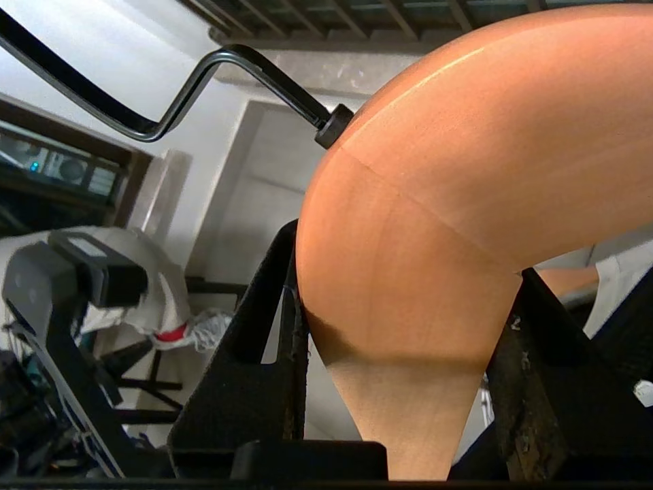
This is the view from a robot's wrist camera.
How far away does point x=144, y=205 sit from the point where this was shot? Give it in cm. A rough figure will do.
Roughly 143 cm.
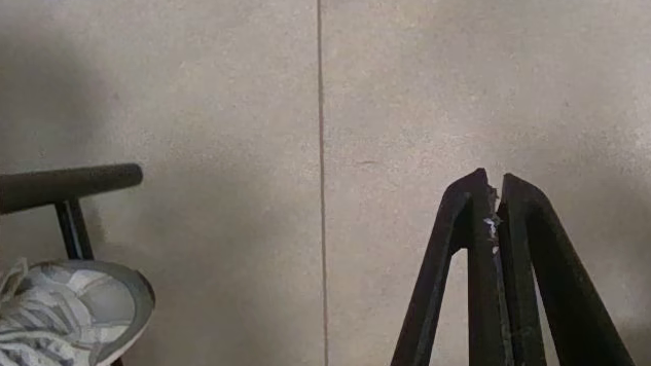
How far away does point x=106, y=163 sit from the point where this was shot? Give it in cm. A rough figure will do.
Roughly 78 cm.
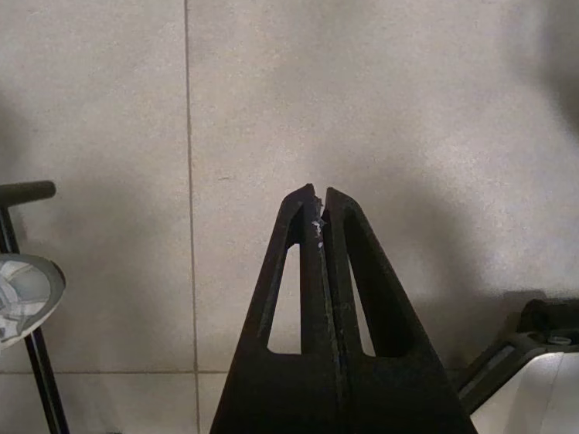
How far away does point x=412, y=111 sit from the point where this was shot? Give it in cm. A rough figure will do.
Roughly 71 cm.
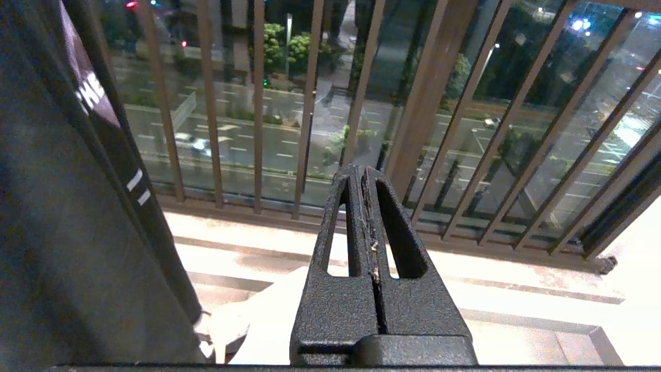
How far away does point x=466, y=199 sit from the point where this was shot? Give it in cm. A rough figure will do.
Roughly 101 cm.
